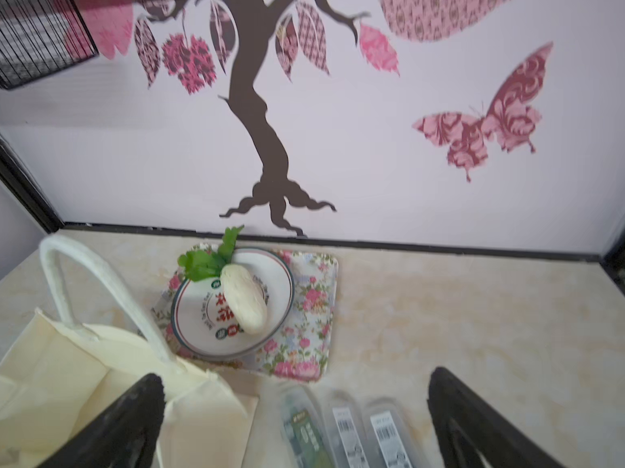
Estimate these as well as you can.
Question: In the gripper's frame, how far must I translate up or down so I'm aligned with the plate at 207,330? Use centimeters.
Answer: Down 22.6 cm

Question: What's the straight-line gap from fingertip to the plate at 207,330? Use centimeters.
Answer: Roughly 36.6 cm

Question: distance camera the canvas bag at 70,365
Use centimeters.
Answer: Roughly 31.8 cm

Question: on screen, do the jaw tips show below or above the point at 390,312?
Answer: Below

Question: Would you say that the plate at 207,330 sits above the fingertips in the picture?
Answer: Yes

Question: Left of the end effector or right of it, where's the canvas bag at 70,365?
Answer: Left

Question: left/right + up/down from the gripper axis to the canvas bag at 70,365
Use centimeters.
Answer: Left 26.7 cm, then down 18.5 cm

